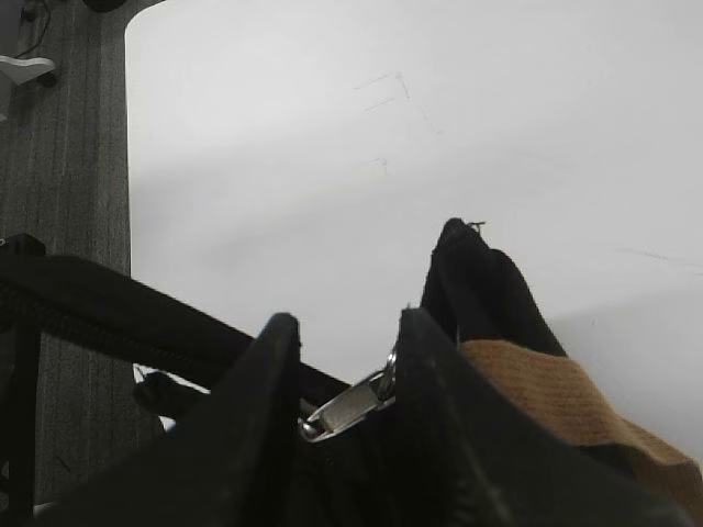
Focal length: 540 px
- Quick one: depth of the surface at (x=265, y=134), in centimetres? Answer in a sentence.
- The surface at (x=265, y=134) has a depth from the camera of 46 centimetres.
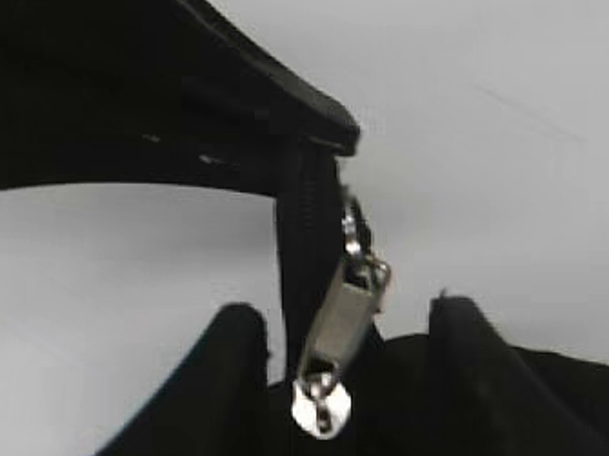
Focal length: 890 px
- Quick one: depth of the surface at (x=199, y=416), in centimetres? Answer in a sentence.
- The surface at (x=199, y=416) has a depth from the camera of 9 centimetres.
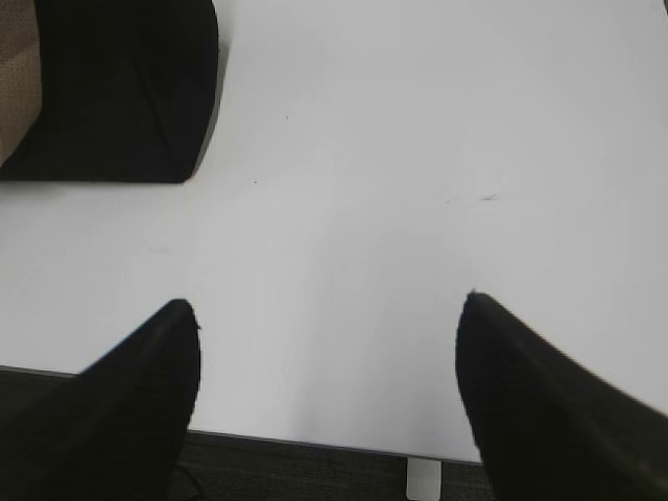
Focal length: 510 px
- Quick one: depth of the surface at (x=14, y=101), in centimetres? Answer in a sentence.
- The surface at (x=14, y=101) has a depth from the camera of 32 centimetres.
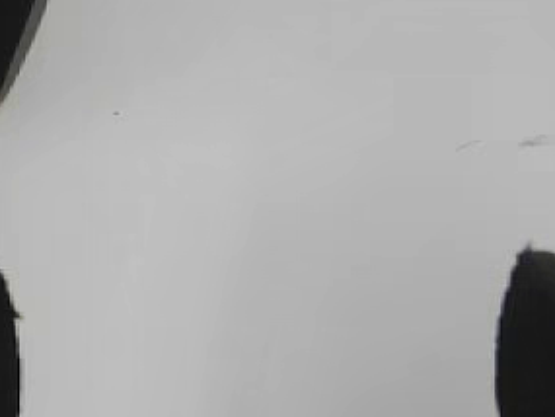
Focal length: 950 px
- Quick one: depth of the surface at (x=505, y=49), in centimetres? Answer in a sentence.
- The surface at (x=505, y=49) has a depth from the camera of 43 centimetres.
